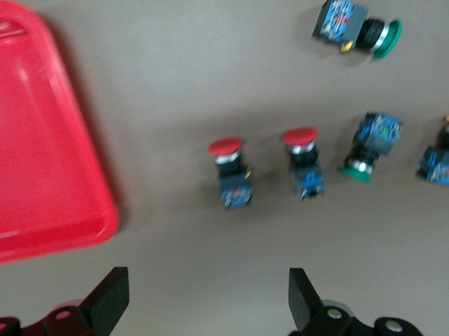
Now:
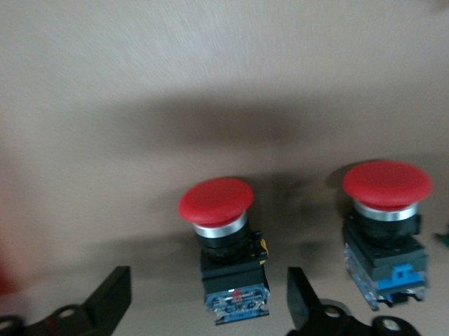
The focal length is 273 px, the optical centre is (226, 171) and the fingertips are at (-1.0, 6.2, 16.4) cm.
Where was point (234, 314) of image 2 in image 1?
[235, 204]
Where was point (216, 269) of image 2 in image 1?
[225, 178]
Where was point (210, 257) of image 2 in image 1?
[222, 173]
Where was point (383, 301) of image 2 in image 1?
[305, 196]
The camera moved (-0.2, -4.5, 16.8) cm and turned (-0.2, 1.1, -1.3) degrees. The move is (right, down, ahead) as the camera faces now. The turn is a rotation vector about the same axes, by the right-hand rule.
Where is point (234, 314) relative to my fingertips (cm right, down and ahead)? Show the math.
Same point in image 1: (235, 204)
Lens distortion: small
Corrected for the turn = (235, 204) rotated by (0.2, -1.1, 1.3) degrees = (229, 203)
Disparity in y = 203 - 314 = -111 px
Pixels from centre = 203 - 171 = 32 px
Depth = (focal length × move down - pixels from centre × move ahead) / disparity = (273 × (-4.5) - 32 × 16.8) / (-111) = (-1228.5 - 537.6) / (-111) = -1766.1 / (-111) = 15.9 cm
Right of the camera ≈ 0.5 cm
Down from the camera ≈ 8.5 cm
From the fingertips = (right, down, depth) - fingertips = (0.5, 8.5, 15.9) - (-1.0, 6.2, 16.4) = (1.5, 2.3, -0.5) cm
Would the fingertips close on that exact spot? no
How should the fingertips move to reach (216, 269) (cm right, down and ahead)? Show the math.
Same point in image 1: (225, 178)
Lens distortion: small
Corrected for the turn = (225, 178) rotated by (0.2, -1.1, 1.3) degrees = (220, 177)
Disparity in y = 177 - 269 = -92 px
Pixels from centre = 177 - 171 = 6 px
Depth = (focal length × move down - pixels from centre × move ahead) / disparity = (273 × (-4.5) - 6 × 16.8) / (-92) = (-1228.5 - 100.8) / (-92) = -1329.3 / (-92) = 14.4 cm
Right of the camera = (x - centre x) × depth / focal length = (216 - 226) × 14.4 / 273 = -0.5 cm
Down from the camera = (y - centre y) × depth / focal length = (269 - 171) × 14.4 / 273 = 5.2 cm
From the fingertips = (right, down, depth) - fingertips = (-0.5, 5.2, 14.4) - (-1.0, 6.2, 16.4) = (0.5, -1.0, -2.0) cm
Would the fingertips close on that exact spot? maybe
